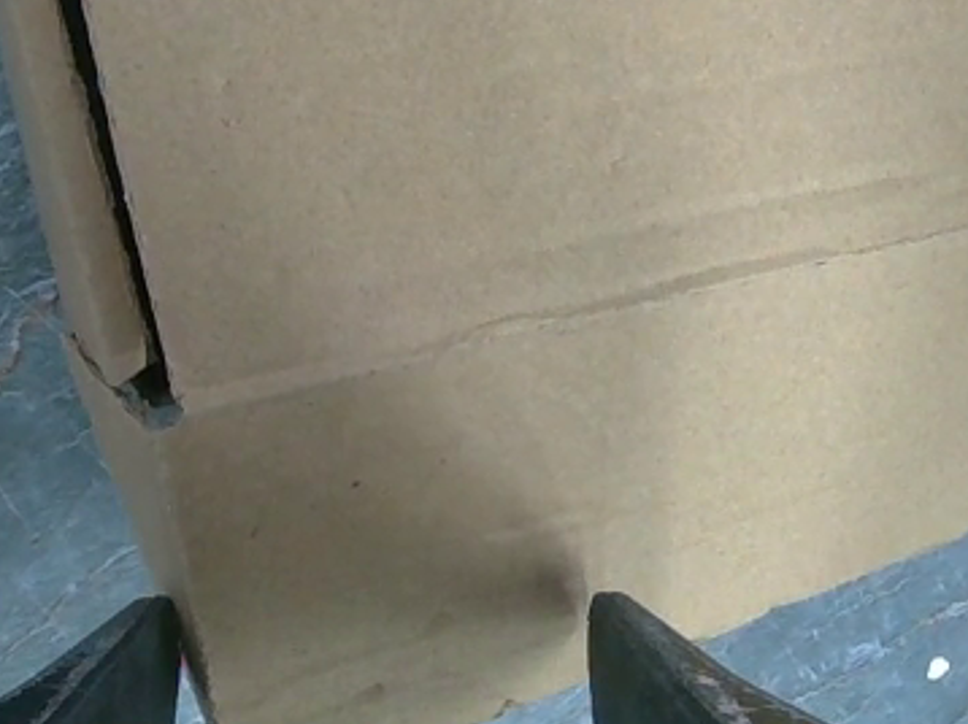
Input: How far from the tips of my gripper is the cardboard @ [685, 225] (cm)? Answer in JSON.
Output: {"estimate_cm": 6.8}
